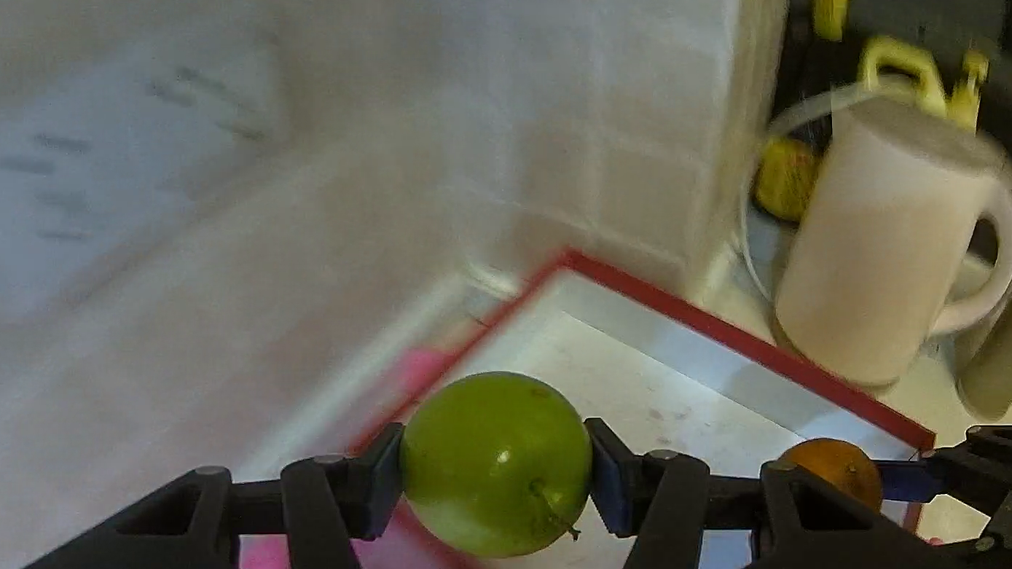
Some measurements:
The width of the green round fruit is 43 millimetres.
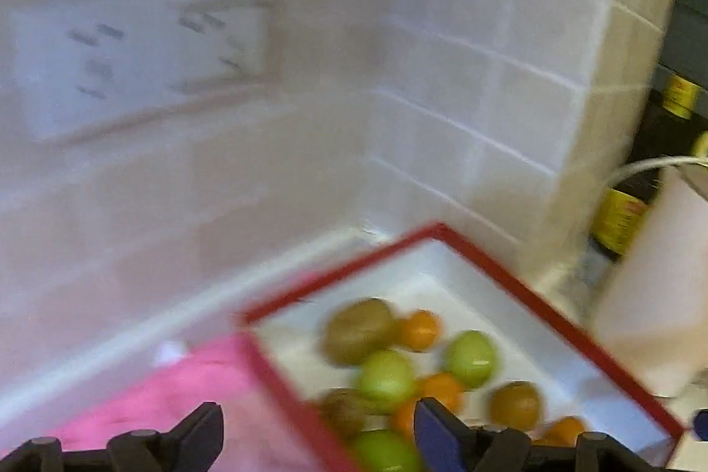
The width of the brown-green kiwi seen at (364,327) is 42 millimetres.
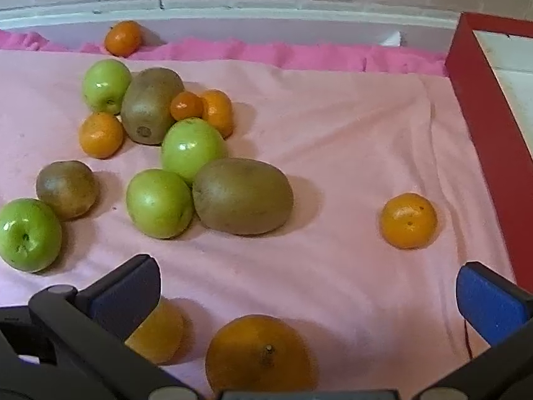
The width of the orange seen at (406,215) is 41 millimetres.
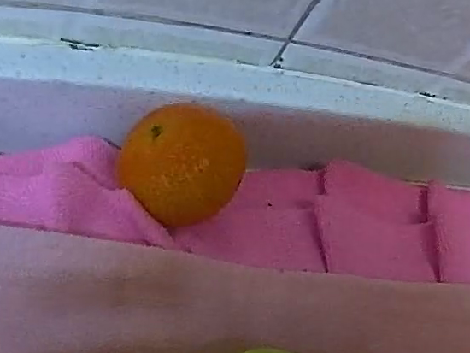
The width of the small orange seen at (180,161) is 38 millimetres.
